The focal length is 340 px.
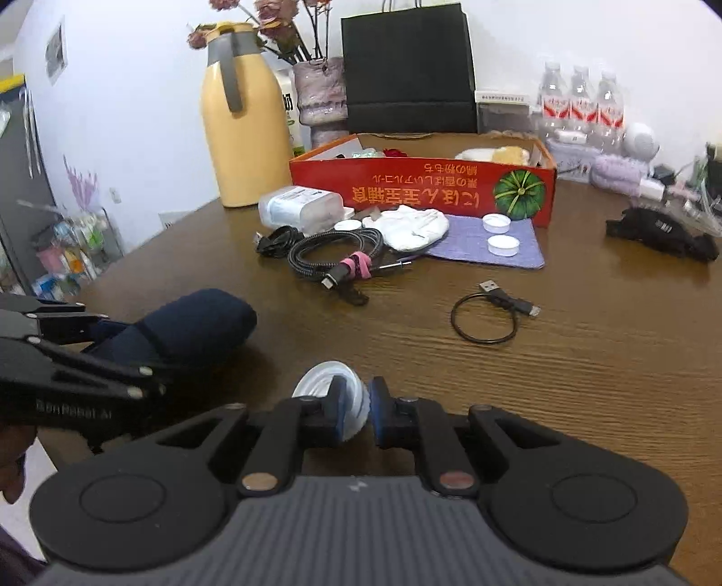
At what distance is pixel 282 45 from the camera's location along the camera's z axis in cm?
53.1

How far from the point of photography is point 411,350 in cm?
20.9

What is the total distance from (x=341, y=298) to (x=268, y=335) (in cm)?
6.4

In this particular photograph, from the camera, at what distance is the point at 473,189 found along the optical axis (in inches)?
13.22

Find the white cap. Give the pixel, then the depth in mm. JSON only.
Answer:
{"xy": [354, 400], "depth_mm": 130}

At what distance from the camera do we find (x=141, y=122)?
37.07 inches

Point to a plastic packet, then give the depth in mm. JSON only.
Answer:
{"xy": [303, 208], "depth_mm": 336}

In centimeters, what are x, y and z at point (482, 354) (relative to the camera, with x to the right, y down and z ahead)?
(7.5, 3.2, 19.8)

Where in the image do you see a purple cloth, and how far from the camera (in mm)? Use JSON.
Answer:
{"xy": [469, 246], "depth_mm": 300}

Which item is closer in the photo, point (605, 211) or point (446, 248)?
point (446, 248)

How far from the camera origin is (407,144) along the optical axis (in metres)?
0.539

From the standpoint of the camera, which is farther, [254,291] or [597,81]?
[597,81]

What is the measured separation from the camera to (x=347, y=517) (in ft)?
0.155

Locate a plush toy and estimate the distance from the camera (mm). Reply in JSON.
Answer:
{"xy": [494, 154], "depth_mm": 436}

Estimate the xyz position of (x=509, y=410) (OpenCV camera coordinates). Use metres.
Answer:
(0.079, 0.058, 0.162)

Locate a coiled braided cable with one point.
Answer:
(334, 255)

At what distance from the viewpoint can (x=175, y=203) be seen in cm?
111.5

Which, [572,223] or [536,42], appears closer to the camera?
[572,223]

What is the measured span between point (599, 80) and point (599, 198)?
0.302 meters

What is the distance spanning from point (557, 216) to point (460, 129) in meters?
0.288

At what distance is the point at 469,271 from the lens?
0.273m

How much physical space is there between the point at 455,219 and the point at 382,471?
281 mm

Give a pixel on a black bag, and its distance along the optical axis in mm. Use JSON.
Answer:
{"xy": [409, 68], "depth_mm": 504}
